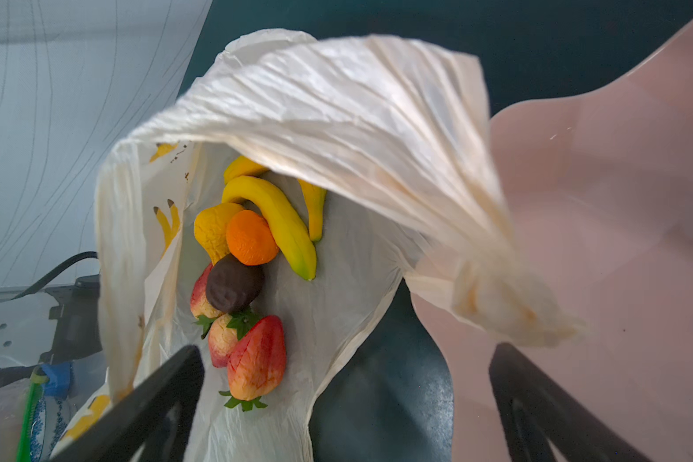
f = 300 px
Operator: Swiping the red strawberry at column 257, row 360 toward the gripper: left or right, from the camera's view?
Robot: Right.
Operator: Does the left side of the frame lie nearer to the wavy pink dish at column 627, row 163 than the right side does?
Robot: No.
